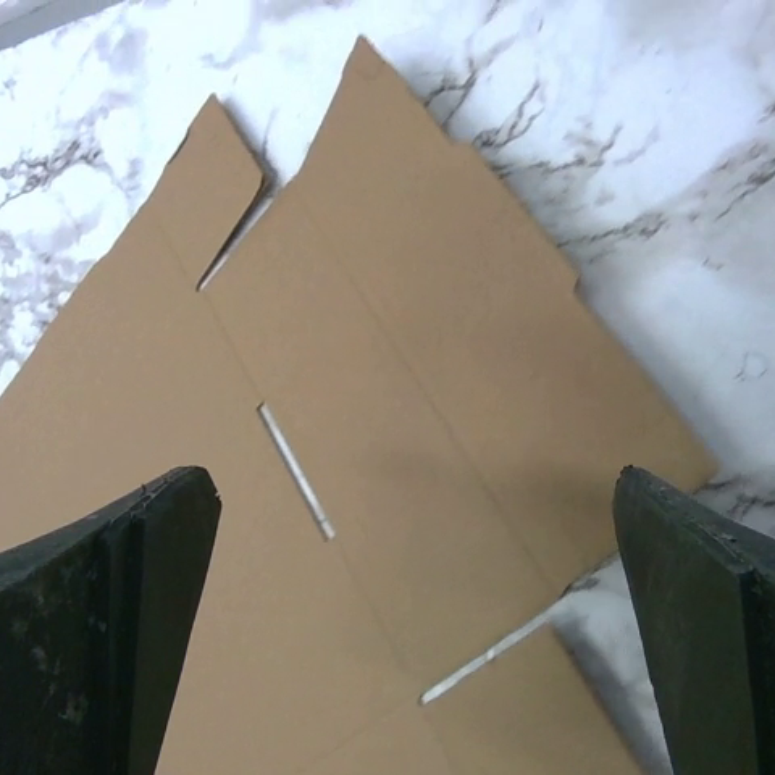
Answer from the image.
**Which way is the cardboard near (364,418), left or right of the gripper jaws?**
left

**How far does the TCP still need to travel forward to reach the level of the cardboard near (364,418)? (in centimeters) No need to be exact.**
approximately 7 centimeters

